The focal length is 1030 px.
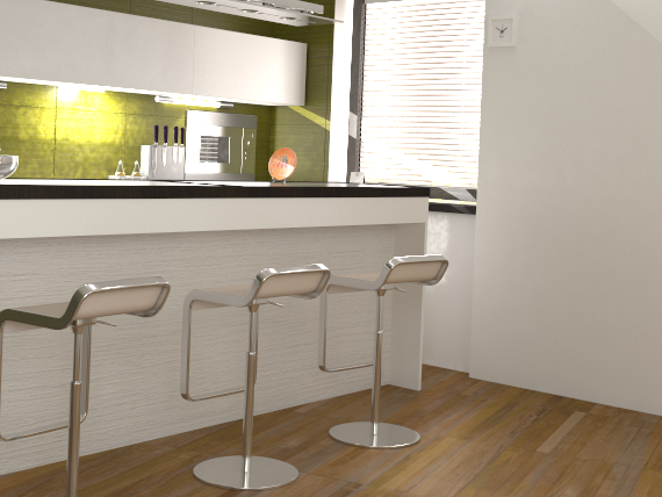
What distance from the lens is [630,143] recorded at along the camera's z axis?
553 centimetres

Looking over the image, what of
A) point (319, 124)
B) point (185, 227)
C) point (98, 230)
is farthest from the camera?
point (319, 124)

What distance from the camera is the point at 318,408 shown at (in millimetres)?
5321

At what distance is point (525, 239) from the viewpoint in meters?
5.96

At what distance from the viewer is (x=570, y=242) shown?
19.0ft

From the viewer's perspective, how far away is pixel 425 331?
21.6 feet

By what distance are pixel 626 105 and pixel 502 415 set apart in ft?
5.82

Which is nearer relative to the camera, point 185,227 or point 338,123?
point 185,227

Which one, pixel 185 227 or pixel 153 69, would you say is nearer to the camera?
pixel 185 227

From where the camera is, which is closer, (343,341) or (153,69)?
(343,341)

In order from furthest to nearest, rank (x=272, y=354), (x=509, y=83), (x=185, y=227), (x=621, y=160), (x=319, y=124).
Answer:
1. (x=319, y=124)
2. (x=509, y=83)
3. (x=621, y=160)
4. (x=272, y=354)
5. (x=185, y=227)

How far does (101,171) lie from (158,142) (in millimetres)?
486

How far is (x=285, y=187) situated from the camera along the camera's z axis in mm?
4819

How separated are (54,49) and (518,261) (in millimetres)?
2876

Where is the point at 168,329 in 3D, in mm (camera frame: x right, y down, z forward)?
(-724, 358, 4621)

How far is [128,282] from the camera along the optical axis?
10.9ft

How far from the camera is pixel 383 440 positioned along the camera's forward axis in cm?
473

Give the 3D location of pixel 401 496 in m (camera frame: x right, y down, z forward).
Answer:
(0.27, 0.94, 4.01)

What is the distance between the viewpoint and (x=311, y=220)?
4997 millimetres

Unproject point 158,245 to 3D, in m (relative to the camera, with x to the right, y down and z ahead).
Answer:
(-0.76, -0.01, 4.53)

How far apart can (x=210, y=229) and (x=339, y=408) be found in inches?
53.9

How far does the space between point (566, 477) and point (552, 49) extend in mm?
2534

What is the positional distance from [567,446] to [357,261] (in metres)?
1.49
